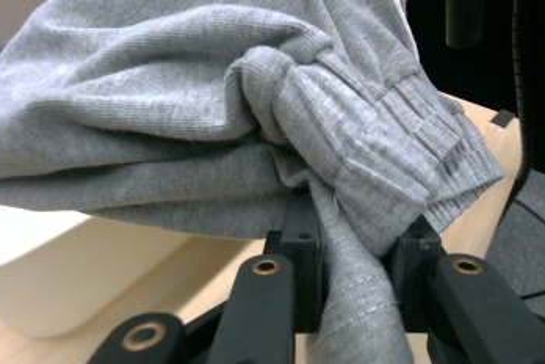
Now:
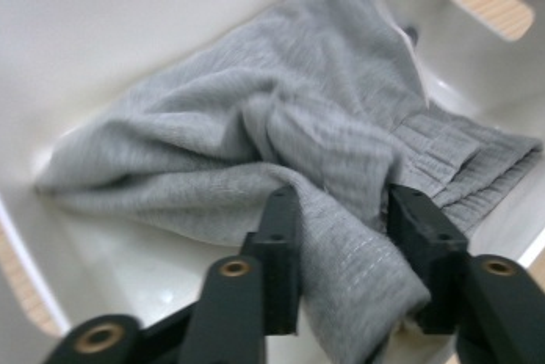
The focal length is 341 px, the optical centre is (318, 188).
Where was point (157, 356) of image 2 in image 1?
on the gripper
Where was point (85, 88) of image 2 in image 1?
out of view
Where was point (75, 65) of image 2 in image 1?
out of view
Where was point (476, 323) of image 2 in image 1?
on the gripper
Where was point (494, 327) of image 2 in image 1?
on the gripper
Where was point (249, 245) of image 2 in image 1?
on the gripper
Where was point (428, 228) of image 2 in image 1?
on the gripper
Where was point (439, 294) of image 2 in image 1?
on the gripper
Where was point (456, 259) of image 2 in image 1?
on the gripper
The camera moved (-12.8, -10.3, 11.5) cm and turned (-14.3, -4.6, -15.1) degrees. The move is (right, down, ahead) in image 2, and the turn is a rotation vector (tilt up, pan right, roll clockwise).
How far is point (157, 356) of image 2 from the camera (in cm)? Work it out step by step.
Match in image 1: it moves with the camera, so can't triangulate
Estimated depth ≈ 6.0 cm
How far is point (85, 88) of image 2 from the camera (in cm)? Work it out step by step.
Match in image 1: out of view, so can't triangulate
Estimated depth ≈ 17.8 cm
